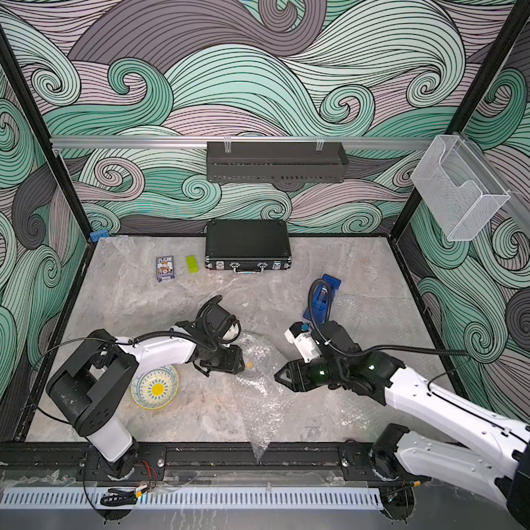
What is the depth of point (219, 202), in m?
1.179
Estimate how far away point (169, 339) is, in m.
0.597
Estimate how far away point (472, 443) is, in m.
0.458
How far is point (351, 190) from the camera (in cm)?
112.5
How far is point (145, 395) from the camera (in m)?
0.839
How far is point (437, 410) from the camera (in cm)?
48.9
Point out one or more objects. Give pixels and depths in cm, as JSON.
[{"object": "yellow centre patterned bowl", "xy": [156, 390], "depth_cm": 85.7}, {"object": "blue playing cards box", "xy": [164, 264], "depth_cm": 112.5}, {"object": "green toy brick", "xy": [191, 262], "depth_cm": 113.8}, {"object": "black hard case", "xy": [237, 244], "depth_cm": 114.6}, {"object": "blue toy brick", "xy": [96, 236], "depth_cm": 124.6}]
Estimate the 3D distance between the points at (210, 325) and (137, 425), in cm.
33.7
